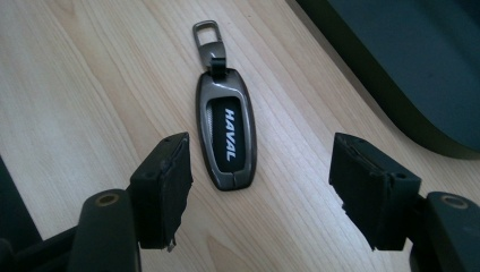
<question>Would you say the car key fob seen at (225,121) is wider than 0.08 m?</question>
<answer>nope</answer>
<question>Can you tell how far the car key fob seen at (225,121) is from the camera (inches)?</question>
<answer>7 in</answer>
